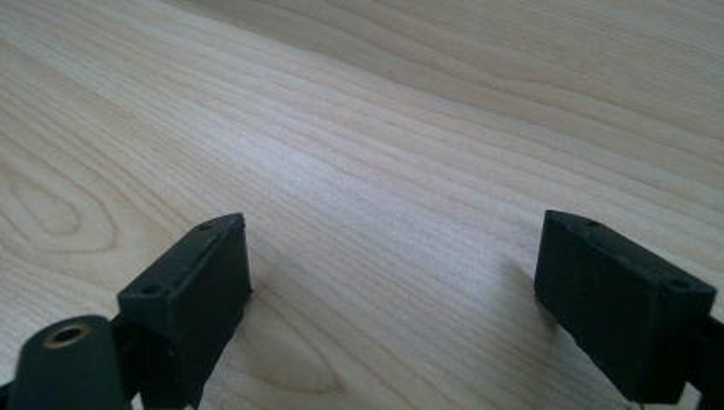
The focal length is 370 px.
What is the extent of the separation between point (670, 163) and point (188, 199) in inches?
6.21

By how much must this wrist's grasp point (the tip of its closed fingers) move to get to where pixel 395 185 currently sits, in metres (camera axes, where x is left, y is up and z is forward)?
(-0.002, 0.013, 0.006)

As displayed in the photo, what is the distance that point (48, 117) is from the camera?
130 millimetres

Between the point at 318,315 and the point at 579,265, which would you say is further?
the point at 318,315

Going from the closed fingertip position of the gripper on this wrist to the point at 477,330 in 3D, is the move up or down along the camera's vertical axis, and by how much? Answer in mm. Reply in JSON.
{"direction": "down", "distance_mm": 26}

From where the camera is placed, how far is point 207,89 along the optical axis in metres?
0.138

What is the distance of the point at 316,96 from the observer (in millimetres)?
137

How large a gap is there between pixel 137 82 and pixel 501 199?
138mm

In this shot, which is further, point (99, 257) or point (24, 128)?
point (24, 128)

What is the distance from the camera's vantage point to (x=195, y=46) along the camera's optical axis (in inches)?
5.90

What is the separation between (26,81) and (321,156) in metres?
0.118

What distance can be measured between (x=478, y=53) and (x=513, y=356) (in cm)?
11.4

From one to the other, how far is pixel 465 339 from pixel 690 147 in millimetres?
106

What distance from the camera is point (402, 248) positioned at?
4.24 inches

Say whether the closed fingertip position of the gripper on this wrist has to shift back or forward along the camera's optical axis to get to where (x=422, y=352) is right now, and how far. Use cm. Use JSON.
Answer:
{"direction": "back", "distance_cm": 1.9}

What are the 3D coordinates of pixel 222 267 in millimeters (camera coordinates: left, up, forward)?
(28, -13, 74)

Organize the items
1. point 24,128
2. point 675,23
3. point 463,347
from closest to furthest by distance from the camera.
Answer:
point 463,347, point 24,128, point 675,23

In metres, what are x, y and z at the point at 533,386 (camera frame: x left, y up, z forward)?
(-0.042, -0.045, 0.090)

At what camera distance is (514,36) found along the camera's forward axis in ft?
0.504

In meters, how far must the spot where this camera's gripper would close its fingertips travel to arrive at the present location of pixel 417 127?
0.039

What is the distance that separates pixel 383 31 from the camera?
155 mm

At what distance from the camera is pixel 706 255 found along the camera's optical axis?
10.7 centimetres

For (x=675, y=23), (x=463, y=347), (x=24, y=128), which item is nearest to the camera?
(x=463, y=347)

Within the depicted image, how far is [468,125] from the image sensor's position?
13.0cm

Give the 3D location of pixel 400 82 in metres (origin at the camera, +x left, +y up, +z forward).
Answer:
(-0.015, 0.046, 0.140)

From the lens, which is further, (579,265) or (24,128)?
(24,128)

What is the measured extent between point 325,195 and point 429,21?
0.314 feet
